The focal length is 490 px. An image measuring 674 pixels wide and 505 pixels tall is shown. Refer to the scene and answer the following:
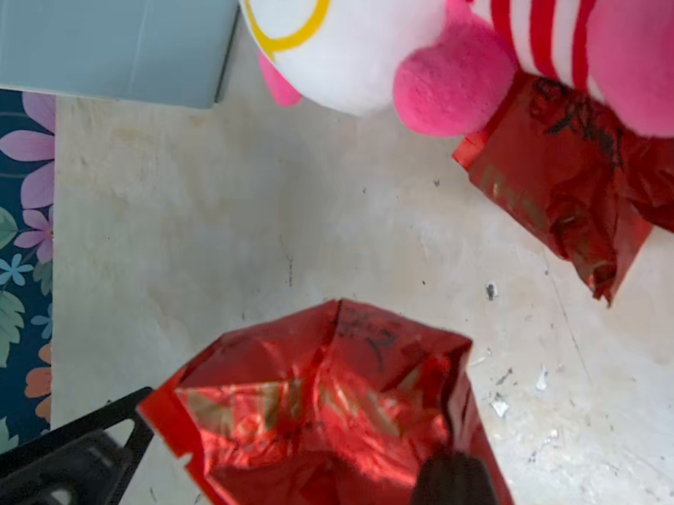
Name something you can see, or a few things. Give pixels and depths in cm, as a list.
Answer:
- held red tea bag (323, 387): 10.7 cm

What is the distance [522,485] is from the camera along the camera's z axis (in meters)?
0.198

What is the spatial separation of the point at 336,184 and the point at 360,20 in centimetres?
11.7

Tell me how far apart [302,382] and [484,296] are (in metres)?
0.116

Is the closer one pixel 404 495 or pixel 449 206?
pixel 404 495

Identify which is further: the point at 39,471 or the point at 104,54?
the point at 104,54

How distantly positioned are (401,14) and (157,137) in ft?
0.904

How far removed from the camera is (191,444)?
119 mm

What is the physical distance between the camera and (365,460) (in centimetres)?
10.4

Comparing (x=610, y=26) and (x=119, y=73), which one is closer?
(x=610, y=26)

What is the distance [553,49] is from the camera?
0.113m

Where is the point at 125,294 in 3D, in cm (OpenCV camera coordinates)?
(-15.8, 2.8, 42.3)

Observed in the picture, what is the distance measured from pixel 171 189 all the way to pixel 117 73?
0.110 metres

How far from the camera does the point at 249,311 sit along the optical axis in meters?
0.314

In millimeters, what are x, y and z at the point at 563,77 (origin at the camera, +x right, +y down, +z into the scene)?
(60, -43, 119)

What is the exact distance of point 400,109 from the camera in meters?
0.134

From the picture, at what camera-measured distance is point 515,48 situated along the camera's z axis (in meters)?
0.122

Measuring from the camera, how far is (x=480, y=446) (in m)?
0.102
